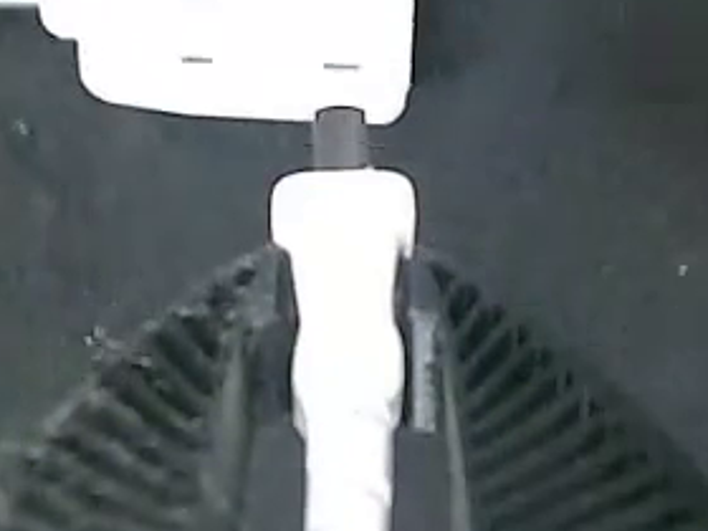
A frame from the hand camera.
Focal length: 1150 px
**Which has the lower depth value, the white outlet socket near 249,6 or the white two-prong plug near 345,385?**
Going with the white two-prong plug.

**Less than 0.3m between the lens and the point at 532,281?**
yep

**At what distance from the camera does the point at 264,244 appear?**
The depth is 202mm.

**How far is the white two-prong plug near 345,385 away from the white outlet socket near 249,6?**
They're about 69mm apart.

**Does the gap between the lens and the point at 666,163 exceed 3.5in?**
yep

